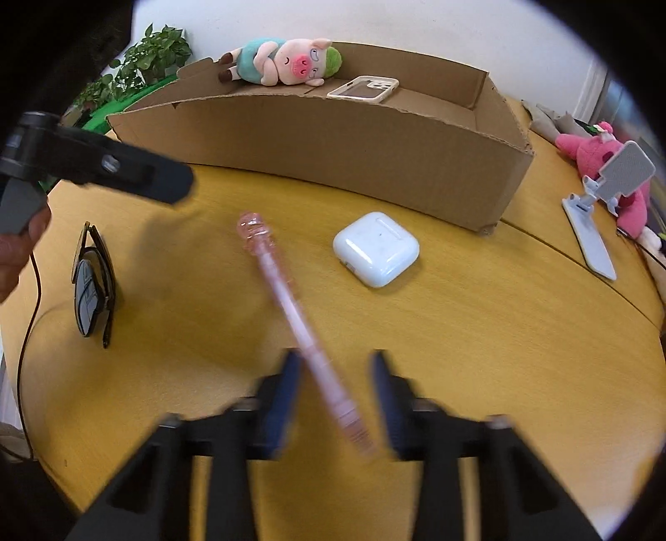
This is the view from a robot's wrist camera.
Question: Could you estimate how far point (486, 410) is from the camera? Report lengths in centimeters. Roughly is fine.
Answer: 11

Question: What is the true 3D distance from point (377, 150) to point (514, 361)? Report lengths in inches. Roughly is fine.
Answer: 6

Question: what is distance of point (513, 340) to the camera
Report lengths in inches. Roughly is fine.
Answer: 5

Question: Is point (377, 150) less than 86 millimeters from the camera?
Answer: No

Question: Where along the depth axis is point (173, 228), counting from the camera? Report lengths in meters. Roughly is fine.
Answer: 0.17

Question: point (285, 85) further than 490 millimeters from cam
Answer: No

